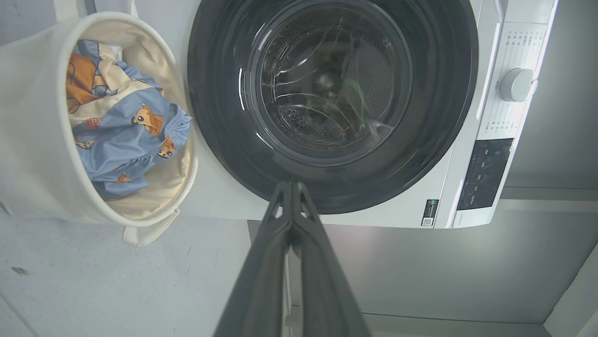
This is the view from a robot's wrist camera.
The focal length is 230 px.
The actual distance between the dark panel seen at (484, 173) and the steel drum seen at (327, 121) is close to thirty-three centimetres.
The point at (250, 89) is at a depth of forty-four centimetres.
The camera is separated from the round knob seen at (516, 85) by thirty-seven centimetres.
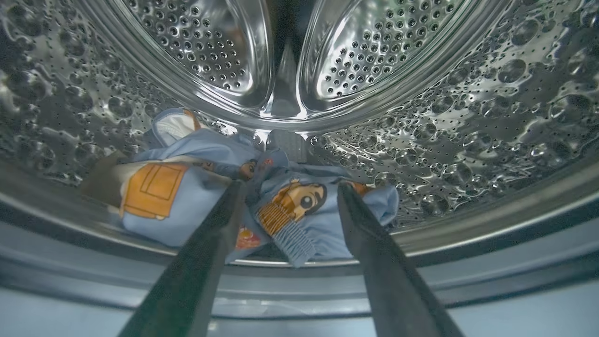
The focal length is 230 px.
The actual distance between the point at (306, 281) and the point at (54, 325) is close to fourteen centimetres.
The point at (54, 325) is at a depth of eleven centimetres.
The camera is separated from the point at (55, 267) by twelve centimetres.
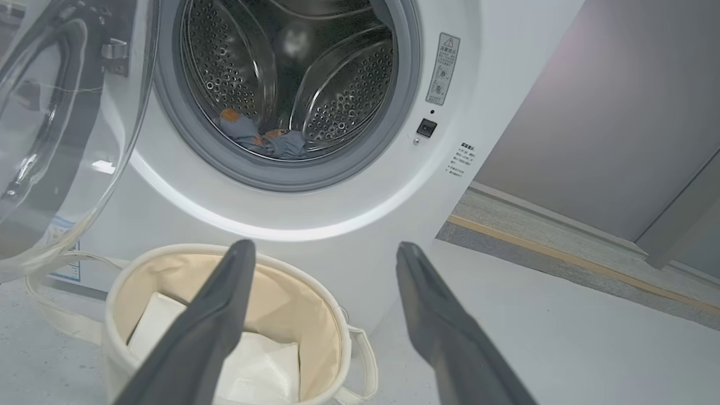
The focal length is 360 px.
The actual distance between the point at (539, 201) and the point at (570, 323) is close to sixty-seven centimetres.
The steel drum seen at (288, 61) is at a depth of seventy-five centimetres.
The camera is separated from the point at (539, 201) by one hundred sixty-eight centimetres.
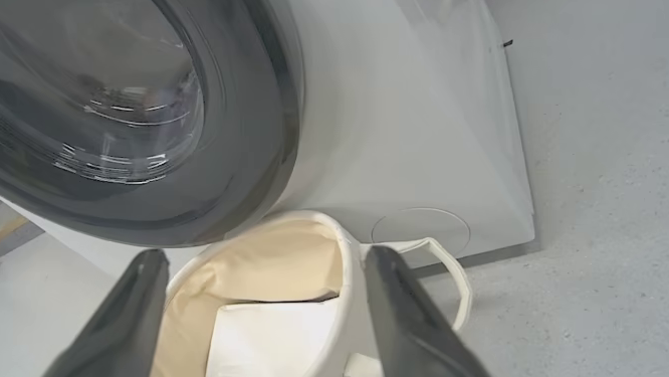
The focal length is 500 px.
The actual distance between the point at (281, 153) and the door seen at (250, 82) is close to eight centimetres.
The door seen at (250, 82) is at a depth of forty-two centimetres.
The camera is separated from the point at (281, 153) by forty-six centimetres.
